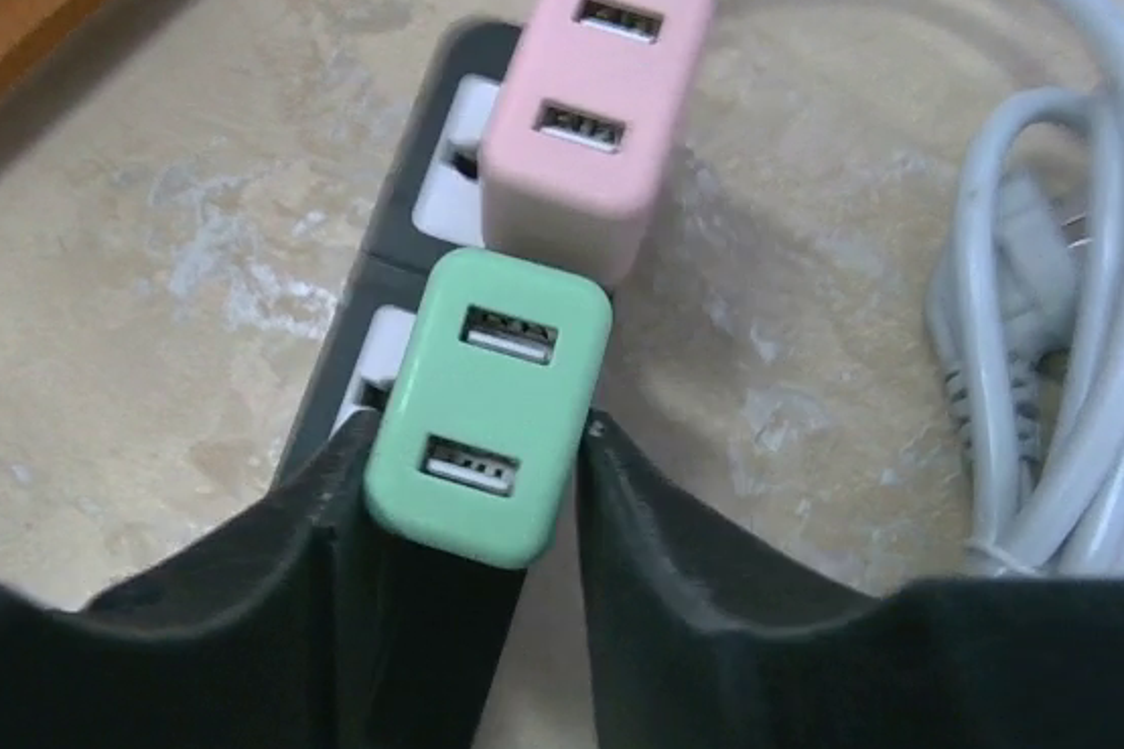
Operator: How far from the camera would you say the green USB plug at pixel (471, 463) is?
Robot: Roughly 118 mm
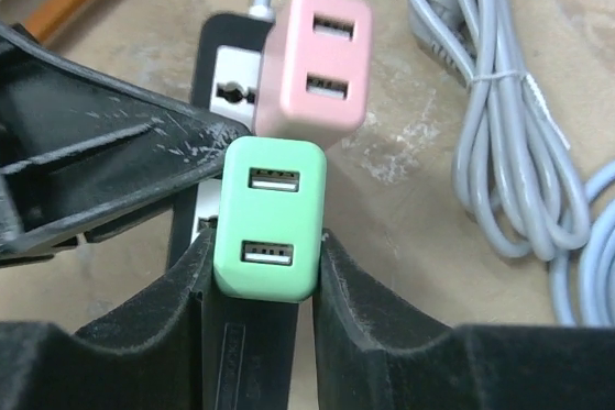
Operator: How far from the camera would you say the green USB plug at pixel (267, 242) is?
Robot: Roughly 115 mm
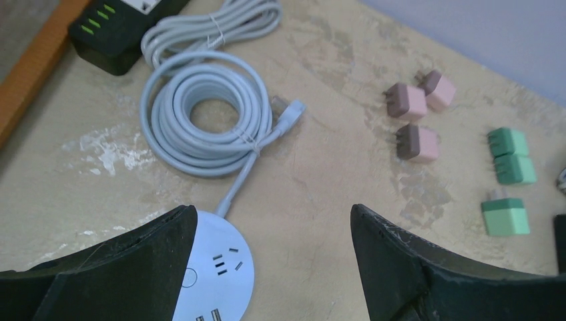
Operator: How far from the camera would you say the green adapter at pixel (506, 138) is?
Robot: Roughly 415 mm
